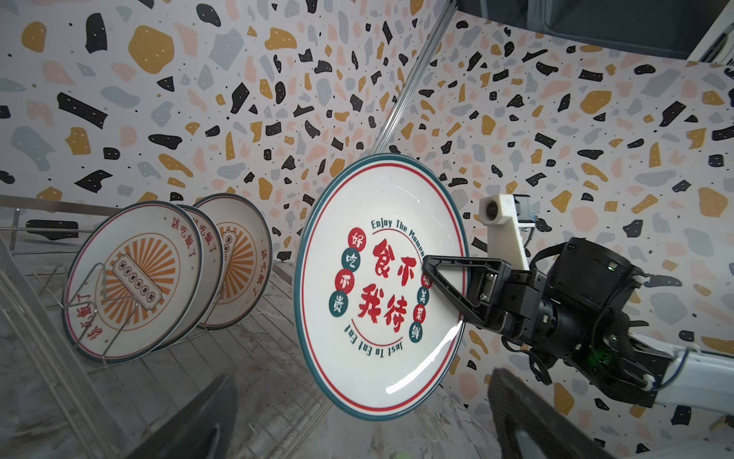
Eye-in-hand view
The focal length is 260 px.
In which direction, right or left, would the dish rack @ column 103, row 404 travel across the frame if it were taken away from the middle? Left
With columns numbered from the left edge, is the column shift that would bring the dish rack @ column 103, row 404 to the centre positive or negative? Positive
